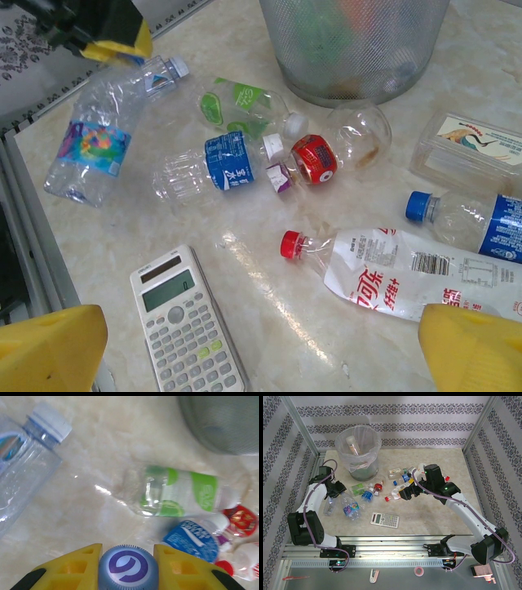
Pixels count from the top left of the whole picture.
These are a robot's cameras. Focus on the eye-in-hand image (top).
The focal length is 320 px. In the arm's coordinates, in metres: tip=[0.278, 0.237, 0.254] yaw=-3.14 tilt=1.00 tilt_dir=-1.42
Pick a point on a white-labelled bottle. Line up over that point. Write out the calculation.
White-labelled bottle: at (393, 273)
Spot straight below the gripper: (319, 366)
Gap right in the image ≈ 0.076 m
Gap up in the image ≈ 0.074 m
Image right, in the arm's axes = (cos(yaw), sin(yaw)) = (cos(-3.14), sin(-3.14)) = (-1.000, -0.002)
Image up, in the arm's axes = (-sin(yaw), cos(yaw)) = (0.002, -1.000)
Move = gap right × image right + gap up × image up = 0.076 × (-1.000, -0.002) + 0.074 × (0.002, -1.000) = (-0.076, -0.074) m
Target = tip + move = (0.278, 0.237) + (-0.076, -0.074) = (0.202, 0.163) m
Distance to move = √((-0.076)² + (-0.074)²) = 0.106 m
Lined up before moving (within 0.02 m)? 0.106 ≥ 0.02, so no
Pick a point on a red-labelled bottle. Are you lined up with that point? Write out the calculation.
Red-labelled bottle: at (316, 158)
Spot straight below the gripper: (319, 366)
Gap right in the image ≈ 0.018 m
Gap up in the image ≈ 0.196 m
Image right, in the arm's axes = (cos(yaw), sin(yaw)) = (cos(-3.14), sin(-3.14)) = (-1.000, -0.002)
Image up, in the arm's axes = (-sin(yaw), cos(yaw)) = (0.002, -1.000)
Move = gap right × image right + gap up × image up = 0.018 × (-1.000, -0.002) + 0.196 × (0.002, -1.000) = (-0.018, -0.196) m
Target = tip + move = (0.278, 0.237) + (-0.018, -0.196) = (0.260, 0.041) m
Distance to move = √((-0.018)² + (-0.196)²) = 0.197 m
Lined up (within 0.02 m)? 0.197 ≥ 0.02, so no
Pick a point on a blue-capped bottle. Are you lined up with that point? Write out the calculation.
Blue-capped bottle: at (481, 221)
Spot straight below the gripper: (319, 366)
Gap right in the image ≈ 0.156 m
Gap up in the image ≈ 0.108 m
Image right, in the arm's axes = (cos(yaw), sin(yaw)) = (cos(-3.14), sin(-3.14)) = (-1.000, -0.002)
Image up, in the arm's axes = (-sin(yaw), cos(yaw)) = (0.002, -1.000)
Move = gap right × image right + gap up × image up = 0.156 × (-1.000, -0.002) + 0.108 × (0.002, -1.000) = (-0.156, -0.108) m
Target = tip + move = (0.278, 0.237) + (-0.156, -0.108) = (0.122, 0.129) m
Distance to move = √((-0.156)² + (-0.108)²) = 0.190 m
Lined up (within 0.02 m)? 0.190 ≥ 0.02, so no
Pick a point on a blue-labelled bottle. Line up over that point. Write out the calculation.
Blue-labelled bottle: at (220, 161)
Spot straight below the gripper: (319, 366)
Gap right in the image ≈ -0.087 m
Gap up in the image ≈ 0.202 m
Image right, in the arm's axes = (cos(yaw), sin(yaw)) = (cos(-3.14), sin(-3.14)) = (-1.000, -0.002)
Image up, in the arm's axes = (-sin(yaw), cos(yaw)) = (0.002, -1.000)
Move = gap right × image right + gap up × image up = -0.087 × (-1.000, -0.002) + 0.202 × (0.002, -1.000) = (0.087, -0.202) m
Target = tip + move = (0.278, 0.237) + (0.087, -0.202) = (0.365, 0.035) m
Distance to move = √(0.087² + (-0.202)²) = 0.220 m
Lined up before moving (within 0.02 m)? 0.220 ≥ 0.02, so no
